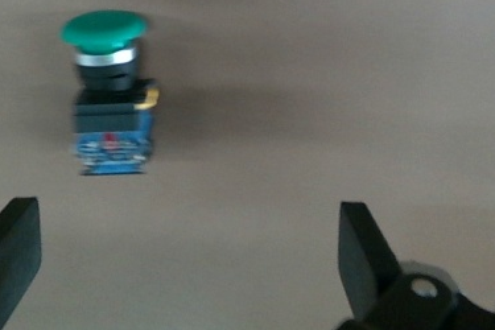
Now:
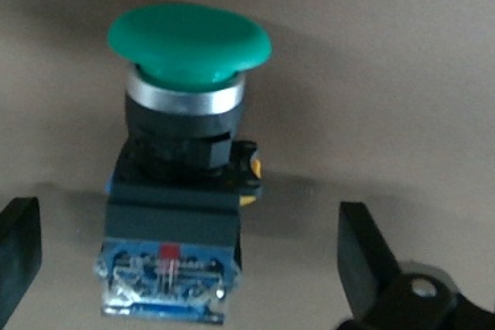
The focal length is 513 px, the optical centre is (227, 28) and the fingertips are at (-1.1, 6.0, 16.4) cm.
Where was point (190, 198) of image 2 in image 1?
[114, 108]
